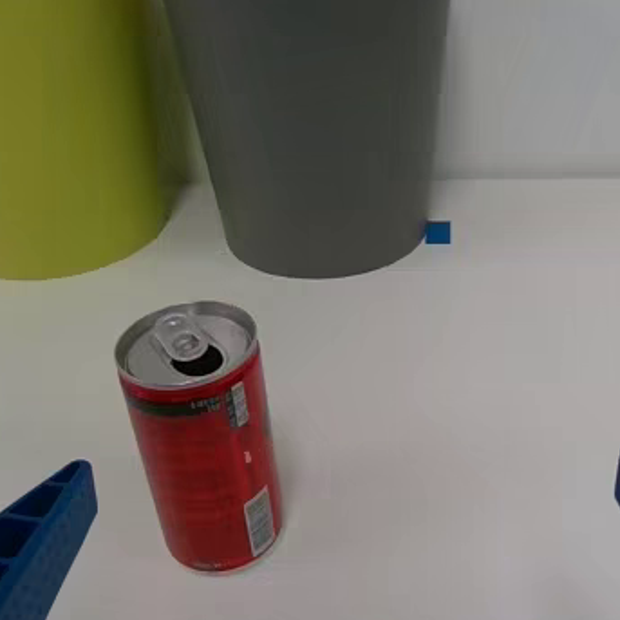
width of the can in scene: 2.0 inches
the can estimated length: 4.3 inches
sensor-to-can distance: 10.0 inches
